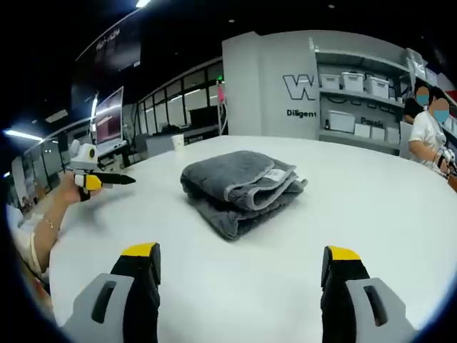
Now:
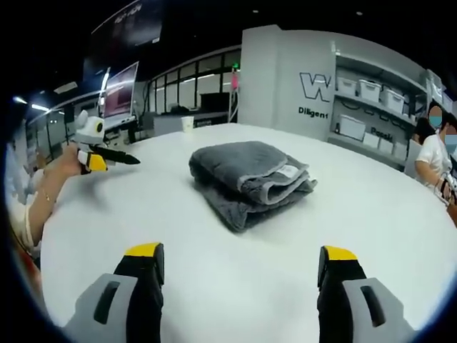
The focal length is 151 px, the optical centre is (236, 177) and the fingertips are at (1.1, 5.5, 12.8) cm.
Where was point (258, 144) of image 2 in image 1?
[244, 153]
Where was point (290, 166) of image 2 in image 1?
[276, 169]
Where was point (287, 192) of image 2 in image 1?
[275, 195]
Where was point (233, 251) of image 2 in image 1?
[228, 259]
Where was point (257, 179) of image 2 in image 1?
[243, 187]
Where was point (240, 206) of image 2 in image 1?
[230, 214]
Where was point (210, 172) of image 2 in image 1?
[199, 186]
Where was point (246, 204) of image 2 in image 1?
[236, 212]
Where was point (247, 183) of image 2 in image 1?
[233, 192]
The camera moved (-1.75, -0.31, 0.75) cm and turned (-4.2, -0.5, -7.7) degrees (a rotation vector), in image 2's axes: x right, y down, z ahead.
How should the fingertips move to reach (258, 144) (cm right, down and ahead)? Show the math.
Match in image 1: (244, 153)
Lens distortion: small
Without the rotation = (244, 153) rotated by (4.2, 0.5, 7.7) degrees = (249, 143)
Disparity in x = 249 - 258 = -9 px, too small to triangulate
Depth by eye ≈ 30.9 cm
Right of the camera ≈ 4.5 cm
Down from the camera ≈ -7.0 cm
From the fingertips = (right, down, depth) - fingertips = (4.5, -7.0, 30.9) - (1.1, 5.5, 12.8) = (3.4, -12.5, 18.1) cm
Between the fingers? no
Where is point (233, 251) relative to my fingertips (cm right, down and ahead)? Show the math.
Match in image 1: (228, 259)
Lens distortion: too large to triangulate
Depth by eye ≈ 16.7 cm
Right of the camera ≈ -0.3 cm
Down from the camera ≈ 8.8 cm
From the fingertips = (right, down, depth) - fingertips = (-0.3, 8.8, 16.7) - (1.1, 5.5, 12.8) = (-1.4, 3.3, 3.9) cm
Between the fingers? no
